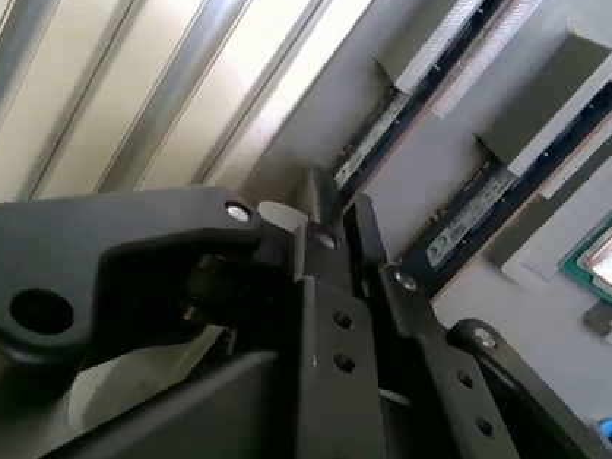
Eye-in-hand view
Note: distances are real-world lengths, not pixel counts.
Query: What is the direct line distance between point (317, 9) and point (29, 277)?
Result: 11cm
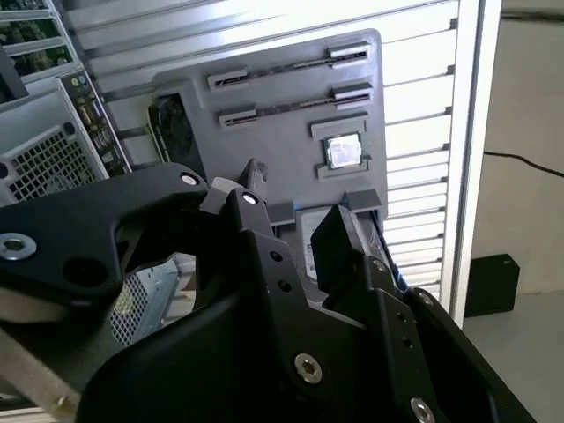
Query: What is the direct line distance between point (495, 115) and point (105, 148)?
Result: 121cm
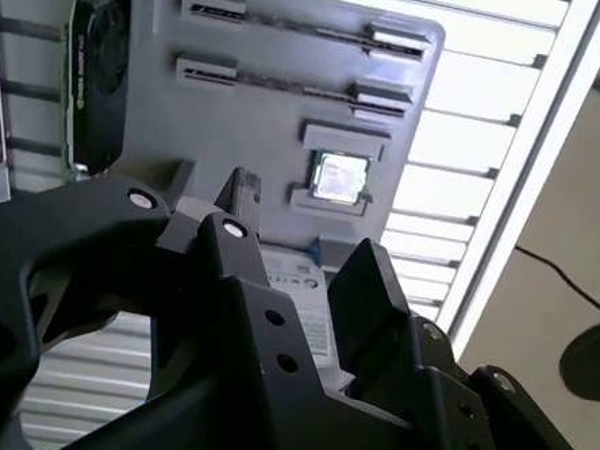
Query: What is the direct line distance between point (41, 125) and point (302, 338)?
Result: 34cm
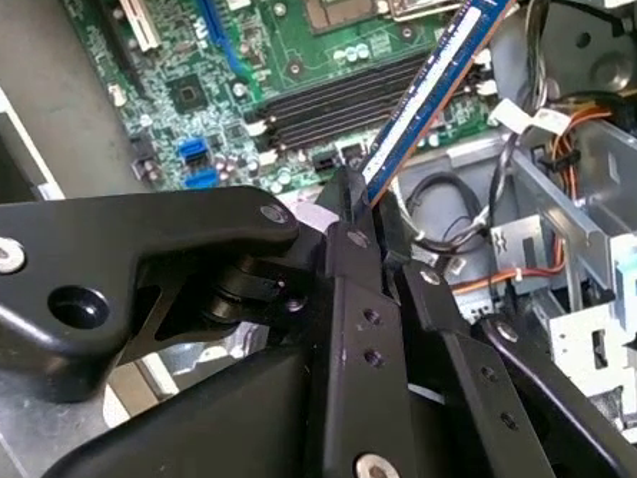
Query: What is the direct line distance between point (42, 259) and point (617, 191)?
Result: 36cm
